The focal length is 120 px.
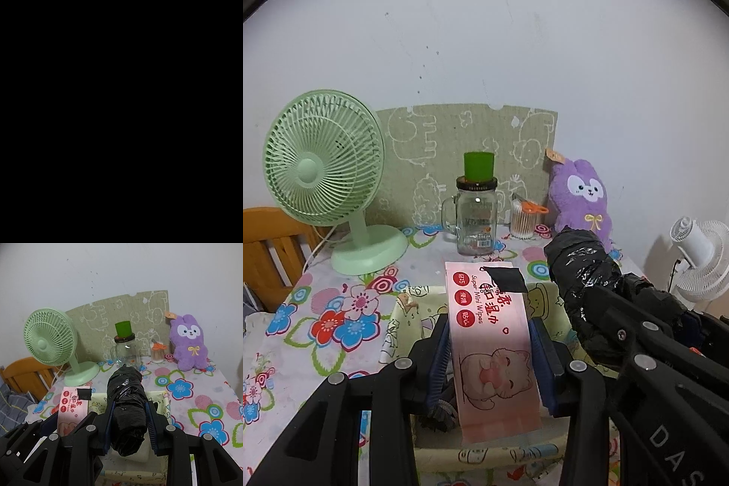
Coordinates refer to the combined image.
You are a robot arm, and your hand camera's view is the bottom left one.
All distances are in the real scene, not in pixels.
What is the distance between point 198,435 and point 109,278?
58.6cm

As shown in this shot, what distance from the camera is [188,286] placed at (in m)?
0.374

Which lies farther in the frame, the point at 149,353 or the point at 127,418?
the point at 149,353

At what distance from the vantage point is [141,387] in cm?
13.2

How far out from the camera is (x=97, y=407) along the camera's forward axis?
0.259m

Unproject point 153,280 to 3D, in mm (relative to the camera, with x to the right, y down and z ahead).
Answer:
(119, -333, 393)

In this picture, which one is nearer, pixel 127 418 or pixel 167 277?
pixel 127 418

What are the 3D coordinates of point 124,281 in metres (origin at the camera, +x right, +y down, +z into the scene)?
(0.007, -0.331, 0.414)

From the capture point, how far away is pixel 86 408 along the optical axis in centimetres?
13.6

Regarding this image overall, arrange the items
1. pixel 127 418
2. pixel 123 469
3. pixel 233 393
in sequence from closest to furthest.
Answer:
pixel 127 418 → pixel 123 469 → pixel 233 393

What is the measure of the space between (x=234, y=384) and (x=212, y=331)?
43.2 centimetres

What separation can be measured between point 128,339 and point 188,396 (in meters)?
0.250

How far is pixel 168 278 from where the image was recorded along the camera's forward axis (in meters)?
0.376

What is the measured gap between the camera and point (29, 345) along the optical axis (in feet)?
1.182

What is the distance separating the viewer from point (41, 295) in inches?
18.36

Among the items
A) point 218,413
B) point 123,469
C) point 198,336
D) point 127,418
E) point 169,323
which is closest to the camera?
point 127,418

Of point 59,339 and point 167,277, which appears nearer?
point 59,339

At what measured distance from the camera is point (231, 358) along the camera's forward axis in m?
0.472

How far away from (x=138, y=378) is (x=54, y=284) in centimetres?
60.4

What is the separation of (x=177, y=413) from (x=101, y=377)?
0.314 m

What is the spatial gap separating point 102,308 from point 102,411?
41.1cm

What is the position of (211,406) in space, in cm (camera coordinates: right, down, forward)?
(23.3, 10.5, 24.3)

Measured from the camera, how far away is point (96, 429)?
0.074 metres
